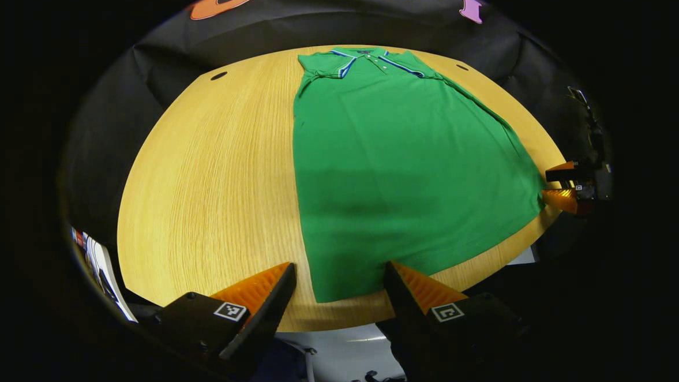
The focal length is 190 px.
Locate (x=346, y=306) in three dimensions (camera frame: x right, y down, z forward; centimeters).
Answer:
(0.5, 10.8, 12.5)

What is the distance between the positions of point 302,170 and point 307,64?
12.96 inches

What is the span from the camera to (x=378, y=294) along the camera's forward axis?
130mm

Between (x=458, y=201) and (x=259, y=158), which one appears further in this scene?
(x=259, y=158)

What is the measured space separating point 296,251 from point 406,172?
134 millimetres

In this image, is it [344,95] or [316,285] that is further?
[344,95]

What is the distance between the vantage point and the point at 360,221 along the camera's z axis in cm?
15.5

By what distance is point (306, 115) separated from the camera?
0.223m

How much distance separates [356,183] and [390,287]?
10.8 centimetres

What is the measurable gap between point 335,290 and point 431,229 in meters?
0.103

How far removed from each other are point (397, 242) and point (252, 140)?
0.209 metres

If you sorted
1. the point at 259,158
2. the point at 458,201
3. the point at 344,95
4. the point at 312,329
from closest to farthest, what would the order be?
the point at 312,329 → the point at 458,201 → the point at 259,158 → the point at 344,95

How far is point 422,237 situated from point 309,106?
0.762ft

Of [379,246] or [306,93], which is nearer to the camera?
[379,246]

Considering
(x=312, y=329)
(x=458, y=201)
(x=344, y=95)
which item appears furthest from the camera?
(x=344, y=95)

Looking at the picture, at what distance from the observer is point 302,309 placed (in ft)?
0.404

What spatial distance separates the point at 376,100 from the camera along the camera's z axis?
23.7 cm

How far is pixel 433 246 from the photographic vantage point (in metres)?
0.142

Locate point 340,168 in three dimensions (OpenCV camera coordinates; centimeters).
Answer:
(0.1, -2.5, 18.0)

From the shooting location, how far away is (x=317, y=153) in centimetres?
19.1

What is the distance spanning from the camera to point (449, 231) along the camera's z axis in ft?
0.480

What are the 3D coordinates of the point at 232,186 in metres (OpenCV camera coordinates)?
(-0.116, -0.006, 0.175)

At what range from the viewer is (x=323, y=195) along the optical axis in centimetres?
16.7
